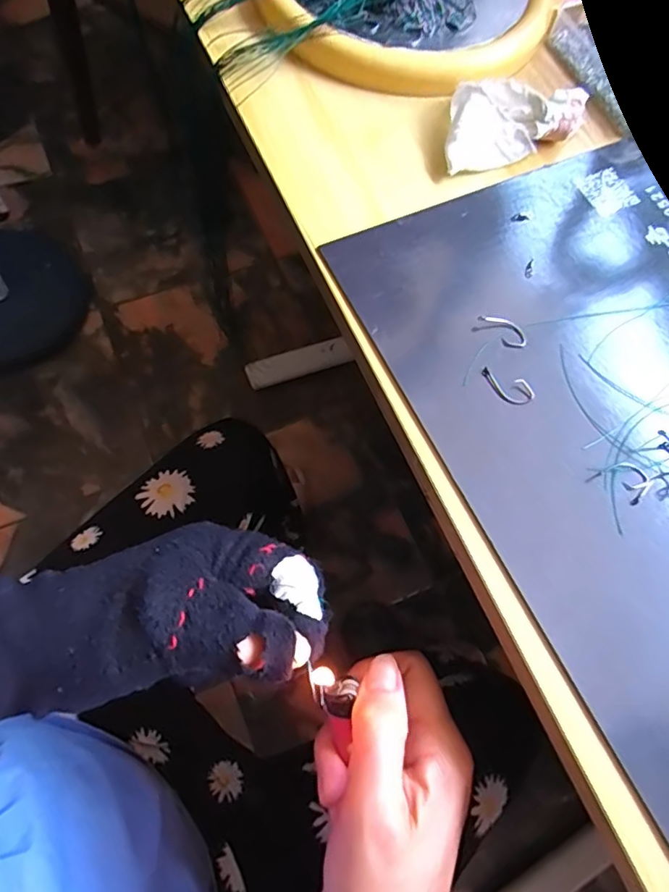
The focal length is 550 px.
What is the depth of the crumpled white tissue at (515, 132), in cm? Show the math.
Edges: (447, 132), (586, 112)
Physical size ≈ 7.5 cm
Size in the image = √((586 − 447)² + (132 − 112)²) = 140 px
Distance = focal length × physical size / size in the image = 550 × 7.5 / 140 = 29.5 cm
